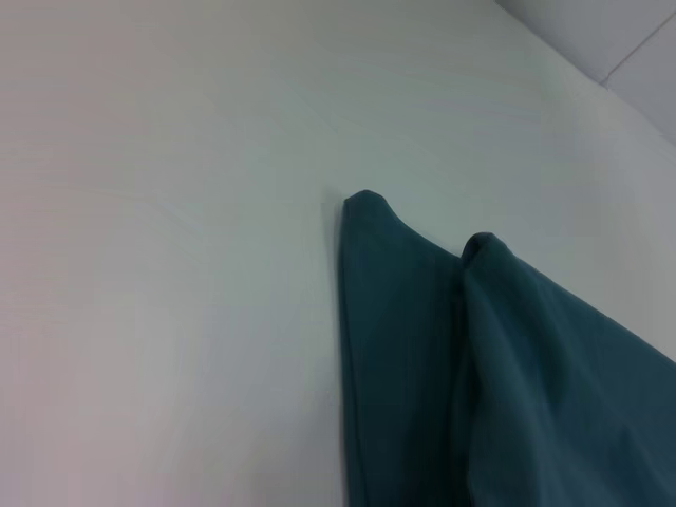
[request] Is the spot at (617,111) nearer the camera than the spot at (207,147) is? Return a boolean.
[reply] False
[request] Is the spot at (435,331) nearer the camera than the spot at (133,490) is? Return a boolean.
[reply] False
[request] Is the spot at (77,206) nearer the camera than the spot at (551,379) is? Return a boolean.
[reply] True
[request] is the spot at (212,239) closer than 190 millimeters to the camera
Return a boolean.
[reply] False
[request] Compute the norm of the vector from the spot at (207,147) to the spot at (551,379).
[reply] 188 millimeters
